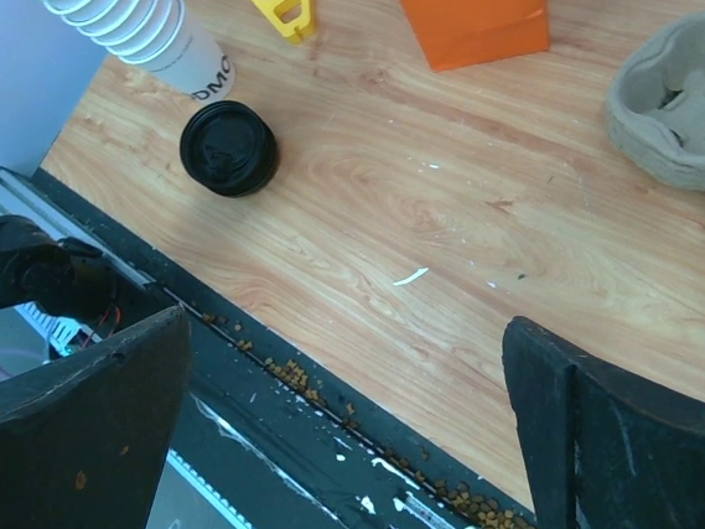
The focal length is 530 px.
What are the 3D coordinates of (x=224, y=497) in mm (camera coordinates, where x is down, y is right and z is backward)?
(214, -117, -494)

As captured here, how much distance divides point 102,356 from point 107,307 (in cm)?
52.8

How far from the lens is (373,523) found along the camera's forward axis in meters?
0.44

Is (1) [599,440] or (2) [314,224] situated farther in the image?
(2) [314,224]

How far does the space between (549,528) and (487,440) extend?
1.073ft

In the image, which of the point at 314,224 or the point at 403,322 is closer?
the point at 403,322

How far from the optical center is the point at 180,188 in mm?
616

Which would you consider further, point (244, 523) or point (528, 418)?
point (244, 523)

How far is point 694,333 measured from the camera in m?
0.38

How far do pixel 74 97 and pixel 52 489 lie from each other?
84.9cm

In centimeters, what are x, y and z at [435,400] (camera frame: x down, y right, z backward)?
(11.3, 6.9, -44.1)

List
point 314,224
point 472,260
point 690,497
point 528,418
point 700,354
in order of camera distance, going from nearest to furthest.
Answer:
point 690,497
point 528,418
point 700,354
point 472,260
point 314,224

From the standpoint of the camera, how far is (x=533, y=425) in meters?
0.12

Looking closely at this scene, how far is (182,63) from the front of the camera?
55.6 cm

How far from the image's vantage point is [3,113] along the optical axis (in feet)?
2.41

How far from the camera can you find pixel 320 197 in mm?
536

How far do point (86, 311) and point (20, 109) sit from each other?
369 millimetres

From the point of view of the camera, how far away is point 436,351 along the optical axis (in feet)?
1.48

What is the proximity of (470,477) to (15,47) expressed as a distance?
0.76 metres

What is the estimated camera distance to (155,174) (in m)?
0.64

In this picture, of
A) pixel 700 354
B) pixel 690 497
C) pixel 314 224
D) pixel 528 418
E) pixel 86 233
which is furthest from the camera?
pixel 86 233

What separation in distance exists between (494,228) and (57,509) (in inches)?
16.24

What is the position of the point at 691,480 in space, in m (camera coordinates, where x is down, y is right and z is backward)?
(0.025, 0.039, -0.060)
